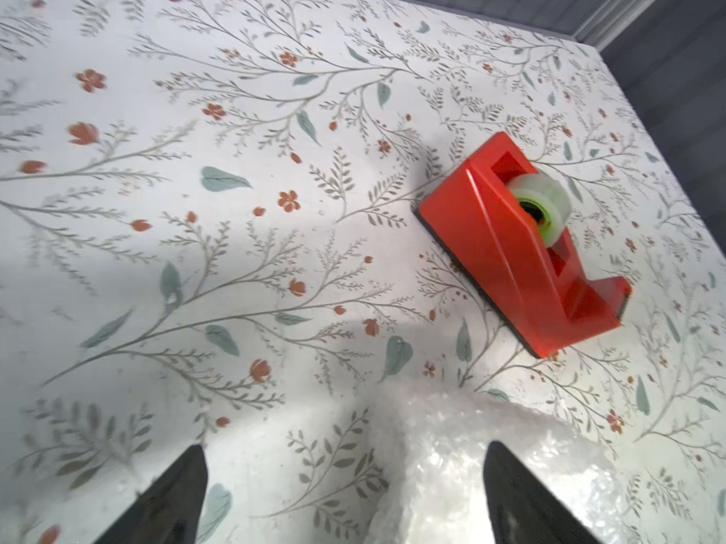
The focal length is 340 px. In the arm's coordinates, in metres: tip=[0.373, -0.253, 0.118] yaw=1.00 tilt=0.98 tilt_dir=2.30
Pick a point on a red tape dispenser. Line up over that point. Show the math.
Red tape dispenser: at (505, 258)
Spot straight below the gripper: (269, 454)
Offset right in the picture ~ 0.149 m
Offset up in the picture ~ 0.117 m
Picture right, in the arm's axes = (cos(yaw), sin(yaw)) = (cos(1.00), sin(1.00)) = (0.540, 0.841)
Picture up, in the arm's axes = (-sin(yaw), cos(yaw)) = (-0.841, 0.540)
Move = offset right * picture right + offset up * picture up = 0.149 * (0.540, 0.841) + 0.117 * (-0.841, 0.540) = (-0.018, 0.188) m
New position = tip + move = (0.373, -0.253) + (-0.018, 0.188) = (0.355, -0.065) m
Length of the move = sqrt((-0.018)**2 + 0.188**2) = 0.189 m
Lined up before moving (within 0.02 m)? 0.189 >= 0.02, so no
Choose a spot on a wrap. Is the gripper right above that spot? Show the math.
Wrap: at (452, 489)
Spot straight below the gripper: (269, 454)
Offset right in the picture ~ 0.067 m
Offset up in the picture ~ -0.013 m
Picture right, in the arm's axes = (cos(yaw), sin(yaw)) = (cos(1.00), sin(1.00)) = (0.540, 0.841)
Picture up, in the arm's axes = (-sin(yaw), cos(yaw)) = (-0.841, 0.540)
Move = offset right * picture right + offset up * picture up = 0.067 * (0.540, 0.841) + (-0.013) * (-0.841, 0.540) = (0.047, 0.049) m
New position = tip + move = (0.373, -0.253) + (0.047, 0.049) = (0.420, -0.204) m
Length of the move = sqrt(0.047**2 + 0.049**2) = 0.068 m
Lined up (within 0.02 m)? 0.068 >= 0.02, so no
